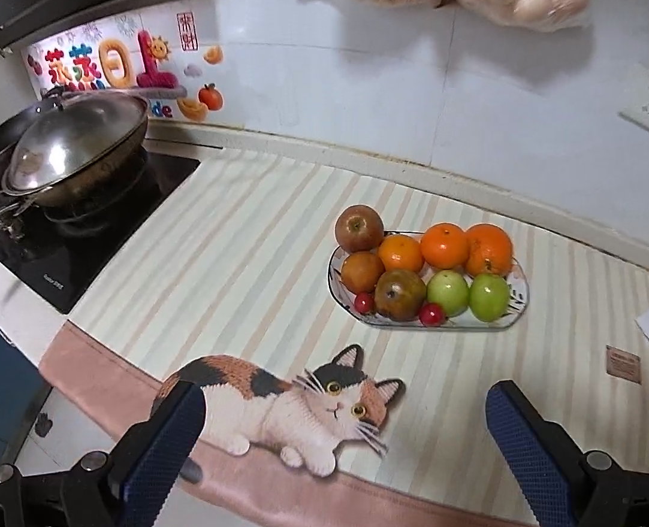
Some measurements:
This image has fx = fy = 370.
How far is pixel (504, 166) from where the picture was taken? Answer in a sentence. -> As far as I can tell, pixel (504, 166) is 539 millimeters from the camera.
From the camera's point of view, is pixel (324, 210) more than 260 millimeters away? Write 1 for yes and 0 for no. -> 1
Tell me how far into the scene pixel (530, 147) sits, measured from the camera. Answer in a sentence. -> In camera coordinates, pixel (530, 147) has a depth of 492 millimeters.
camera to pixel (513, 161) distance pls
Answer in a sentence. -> From the lens, pixel (513, 161) is about 525 millimeters away.
